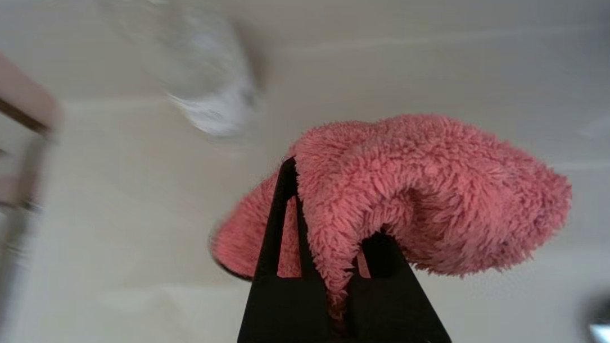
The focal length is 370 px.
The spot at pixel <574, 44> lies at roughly 31.8cm from the camera.
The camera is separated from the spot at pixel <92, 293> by 31.6cm.
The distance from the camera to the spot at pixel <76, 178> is 36.7cm.
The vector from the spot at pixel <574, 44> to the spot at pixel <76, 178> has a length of 48.0cm.
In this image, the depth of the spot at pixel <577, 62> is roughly 31.1cm.
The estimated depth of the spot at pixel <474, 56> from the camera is 32.2cm.
